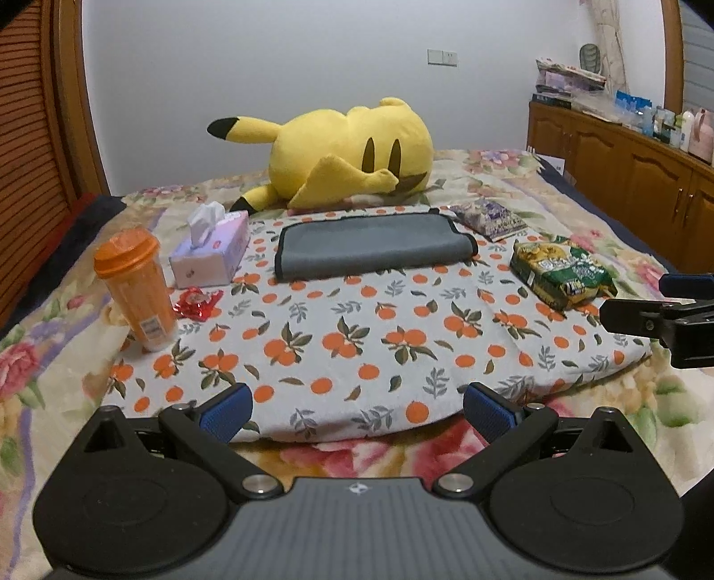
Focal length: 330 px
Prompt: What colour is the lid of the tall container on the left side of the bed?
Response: orange

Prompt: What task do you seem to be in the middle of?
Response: It isn't clear; no object is being held, but items are laid out on a cloth on the bed, perhaps to be picked up or tidied.

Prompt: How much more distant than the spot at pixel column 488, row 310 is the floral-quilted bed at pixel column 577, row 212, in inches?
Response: Just about 12.8in.

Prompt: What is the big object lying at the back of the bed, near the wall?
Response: a Pikachu plush toy

